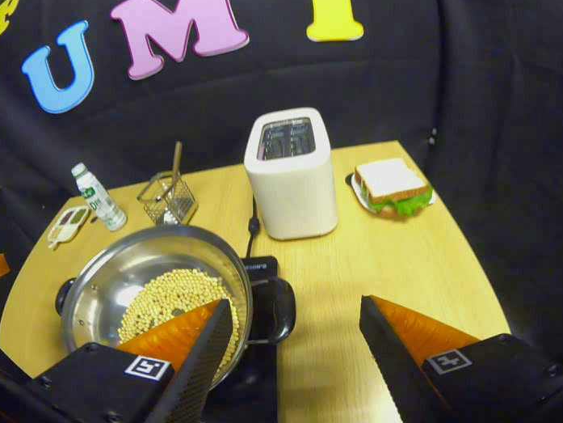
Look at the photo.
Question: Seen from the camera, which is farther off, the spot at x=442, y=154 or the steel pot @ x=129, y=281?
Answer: The spot at x=442, y=154

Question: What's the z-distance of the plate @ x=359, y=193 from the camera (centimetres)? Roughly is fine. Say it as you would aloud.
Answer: Forty-seven centimetres

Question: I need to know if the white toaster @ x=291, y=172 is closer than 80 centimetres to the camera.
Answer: Yes

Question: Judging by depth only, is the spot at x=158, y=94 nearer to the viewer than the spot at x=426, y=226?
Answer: No

